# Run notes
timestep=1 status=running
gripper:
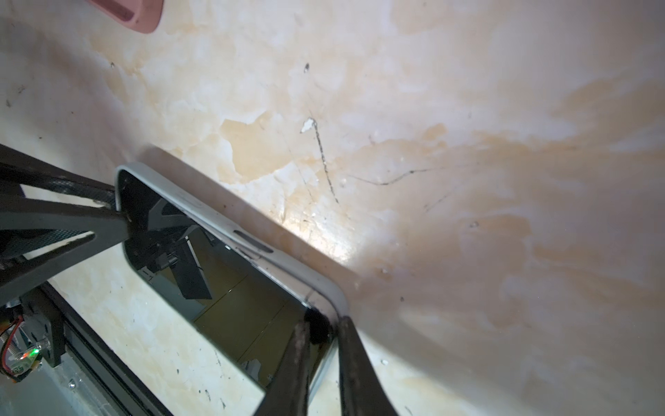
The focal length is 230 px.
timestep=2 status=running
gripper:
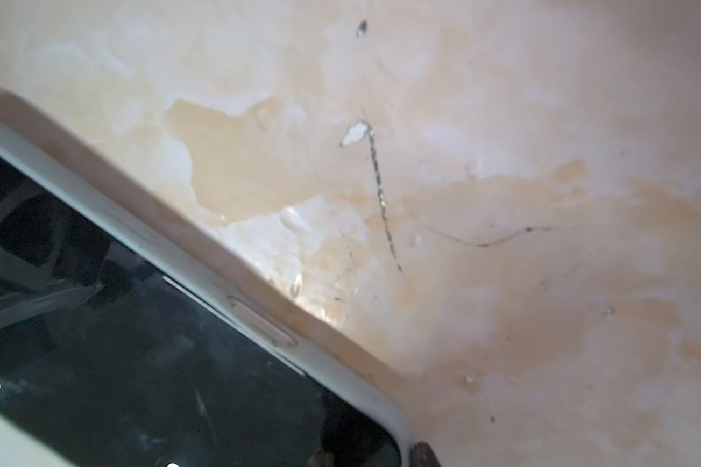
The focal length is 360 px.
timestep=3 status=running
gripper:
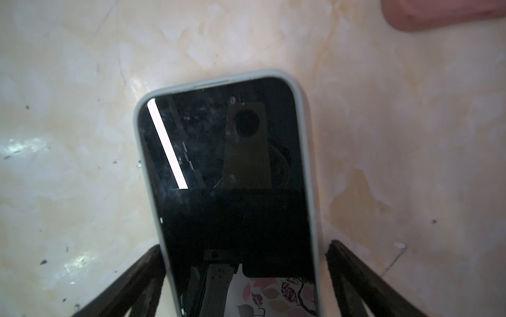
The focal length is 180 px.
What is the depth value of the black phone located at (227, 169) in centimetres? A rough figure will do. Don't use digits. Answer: eight centimetres
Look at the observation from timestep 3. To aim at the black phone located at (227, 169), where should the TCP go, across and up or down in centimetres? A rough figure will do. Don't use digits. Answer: one centimetre left, then four centimetres up
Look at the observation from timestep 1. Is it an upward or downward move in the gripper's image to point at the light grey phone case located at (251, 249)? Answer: up
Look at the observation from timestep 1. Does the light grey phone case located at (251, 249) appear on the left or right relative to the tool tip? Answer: left
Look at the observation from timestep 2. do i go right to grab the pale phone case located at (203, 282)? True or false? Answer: false
